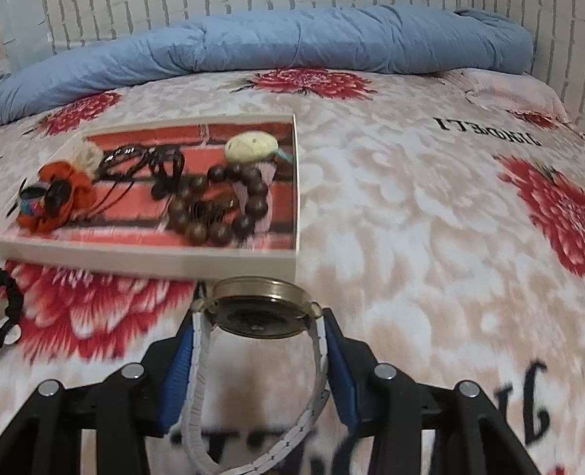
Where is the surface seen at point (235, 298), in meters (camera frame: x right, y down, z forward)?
(-0.020, 0.022, 0.105)

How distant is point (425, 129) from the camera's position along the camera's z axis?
40.5cm

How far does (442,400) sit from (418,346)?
0.11 m

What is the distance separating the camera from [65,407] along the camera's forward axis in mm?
51

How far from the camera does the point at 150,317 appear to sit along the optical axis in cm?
18.9

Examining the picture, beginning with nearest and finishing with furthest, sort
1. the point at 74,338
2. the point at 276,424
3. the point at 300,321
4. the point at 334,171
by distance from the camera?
the point at 300,321 < the point at 276,424 < the point at 74,338 < the point at 334,171

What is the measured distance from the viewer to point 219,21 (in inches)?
25.96

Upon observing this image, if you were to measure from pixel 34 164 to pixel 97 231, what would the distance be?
1.016 ft

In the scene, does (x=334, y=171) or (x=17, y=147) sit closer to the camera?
(x=334, y=171)

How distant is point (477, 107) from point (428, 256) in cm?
54.7

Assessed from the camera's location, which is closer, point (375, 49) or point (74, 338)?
point (74, 338)

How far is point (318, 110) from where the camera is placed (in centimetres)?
41.3

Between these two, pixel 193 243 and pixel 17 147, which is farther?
pixel 17 147

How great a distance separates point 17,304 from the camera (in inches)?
5.66

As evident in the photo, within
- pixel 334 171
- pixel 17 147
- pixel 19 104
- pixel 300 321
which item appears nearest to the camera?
pixel 300 321

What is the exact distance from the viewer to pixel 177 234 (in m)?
0.24

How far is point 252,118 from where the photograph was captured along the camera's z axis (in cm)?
36.1

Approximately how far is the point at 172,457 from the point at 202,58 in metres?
0.79

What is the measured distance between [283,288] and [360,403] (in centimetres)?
5.2

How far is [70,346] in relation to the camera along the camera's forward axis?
0.16 m

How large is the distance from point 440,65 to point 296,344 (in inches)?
31.63

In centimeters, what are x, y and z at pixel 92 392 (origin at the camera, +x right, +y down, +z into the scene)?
(-5.5, 4.4, 6.1)

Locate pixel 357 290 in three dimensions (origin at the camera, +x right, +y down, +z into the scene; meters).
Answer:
(0.046, 0.037, 0.204)
